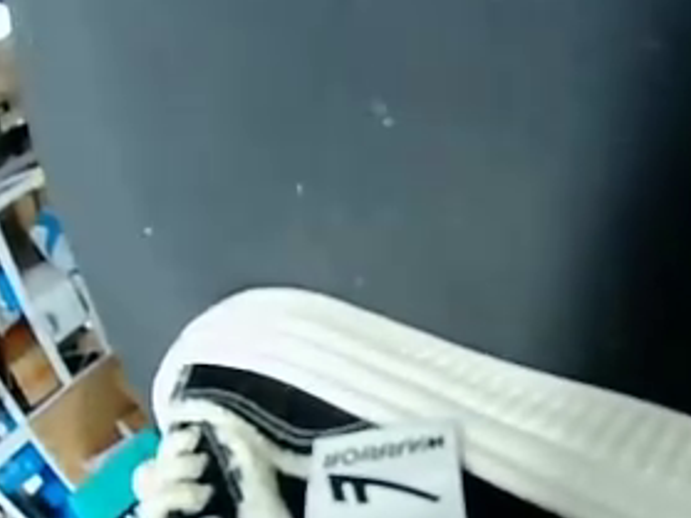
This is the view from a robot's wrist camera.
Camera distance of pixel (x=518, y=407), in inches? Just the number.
4.4

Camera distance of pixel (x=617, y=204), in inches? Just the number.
3.5

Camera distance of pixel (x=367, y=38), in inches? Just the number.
4.4

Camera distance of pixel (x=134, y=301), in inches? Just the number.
13.9

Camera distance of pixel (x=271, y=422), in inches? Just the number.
5.5

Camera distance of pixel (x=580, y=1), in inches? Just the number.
3.0

